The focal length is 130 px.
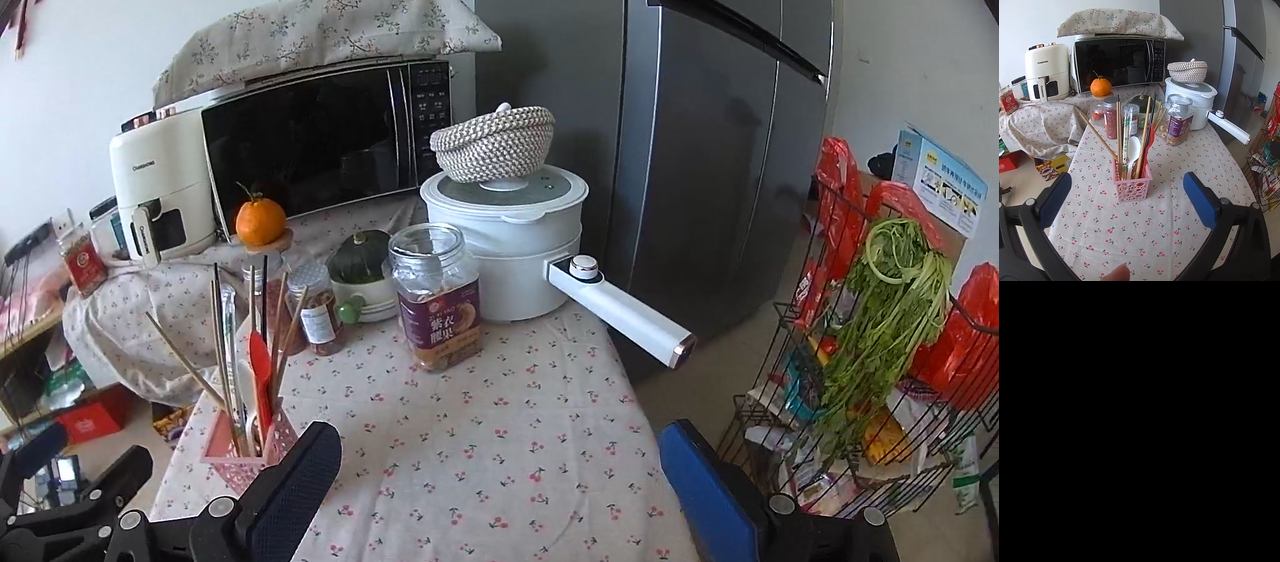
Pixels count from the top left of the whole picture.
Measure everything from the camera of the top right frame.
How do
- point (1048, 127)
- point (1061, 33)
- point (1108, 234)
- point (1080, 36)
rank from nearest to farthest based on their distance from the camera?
point (1108, 234), point (1061, 33), point (1080, 36), point (1048, 127)

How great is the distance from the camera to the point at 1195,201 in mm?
89

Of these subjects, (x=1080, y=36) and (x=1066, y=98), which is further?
(x=1066, y=98)

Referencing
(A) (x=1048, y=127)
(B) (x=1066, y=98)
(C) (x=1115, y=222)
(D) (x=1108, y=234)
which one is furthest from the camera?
(B) (x=1066, y=98)

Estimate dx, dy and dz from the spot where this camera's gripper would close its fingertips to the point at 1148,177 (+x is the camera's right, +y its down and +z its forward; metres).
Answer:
(0.032, 0.044, 0.127)

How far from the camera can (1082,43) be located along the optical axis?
1.295 ft

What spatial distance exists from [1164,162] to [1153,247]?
26.0 centimetres

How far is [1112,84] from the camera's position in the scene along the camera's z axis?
58.2 cm

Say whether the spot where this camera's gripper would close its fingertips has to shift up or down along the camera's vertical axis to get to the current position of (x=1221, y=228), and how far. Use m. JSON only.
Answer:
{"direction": "down", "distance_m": 0.017}

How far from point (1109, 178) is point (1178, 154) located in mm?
247

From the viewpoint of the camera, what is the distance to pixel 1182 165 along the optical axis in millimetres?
405

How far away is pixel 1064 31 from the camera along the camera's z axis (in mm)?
292

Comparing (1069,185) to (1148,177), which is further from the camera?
(1148,177)

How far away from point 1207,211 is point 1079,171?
36.9cm

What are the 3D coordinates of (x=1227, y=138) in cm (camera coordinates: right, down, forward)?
(68.2, -0.7, 87.0)

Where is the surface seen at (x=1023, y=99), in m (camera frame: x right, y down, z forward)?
(-0.618, -0.220, 0.486)

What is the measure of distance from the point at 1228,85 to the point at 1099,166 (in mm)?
663

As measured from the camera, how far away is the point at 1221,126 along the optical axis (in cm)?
44.7

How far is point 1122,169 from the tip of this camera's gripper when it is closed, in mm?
163

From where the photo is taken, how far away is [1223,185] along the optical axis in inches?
13.37

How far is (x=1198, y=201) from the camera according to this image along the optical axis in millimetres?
86

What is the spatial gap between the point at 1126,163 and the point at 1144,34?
586 mm

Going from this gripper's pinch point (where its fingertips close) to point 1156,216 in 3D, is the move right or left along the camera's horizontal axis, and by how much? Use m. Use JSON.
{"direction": "right", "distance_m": 0.057}

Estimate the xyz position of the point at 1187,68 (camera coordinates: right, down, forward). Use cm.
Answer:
(18.9, -26.6, 42.7)

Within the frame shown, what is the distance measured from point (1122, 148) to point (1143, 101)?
291 millimetres

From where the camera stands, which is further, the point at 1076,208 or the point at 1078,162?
the point at 1078,162

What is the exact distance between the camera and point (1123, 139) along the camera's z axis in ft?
0.918
